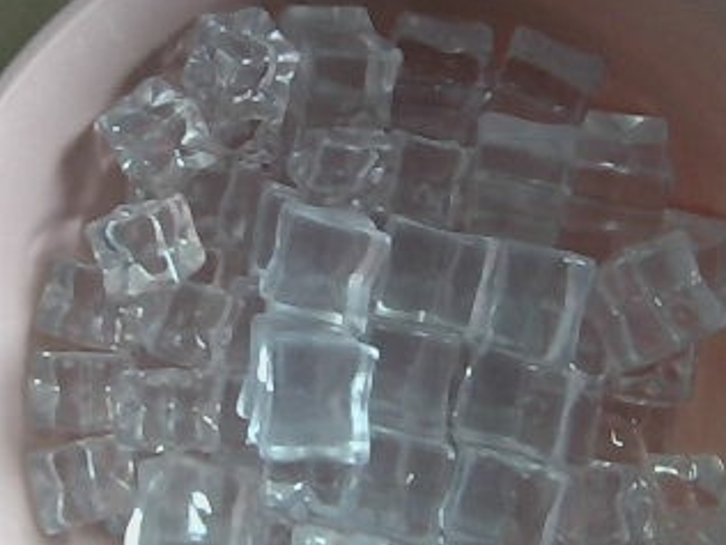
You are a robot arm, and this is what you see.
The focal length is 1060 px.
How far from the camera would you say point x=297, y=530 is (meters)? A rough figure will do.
0.24 meters.
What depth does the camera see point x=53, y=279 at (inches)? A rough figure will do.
9 inches.
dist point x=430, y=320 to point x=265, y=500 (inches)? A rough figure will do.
2 inches.
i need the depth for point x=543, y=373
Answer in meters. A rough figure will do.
0.25 meters.
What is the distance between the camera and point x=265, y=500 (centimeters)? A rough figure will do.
24 centimeters.
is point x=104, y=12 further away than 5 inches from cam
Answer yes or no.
Yes.
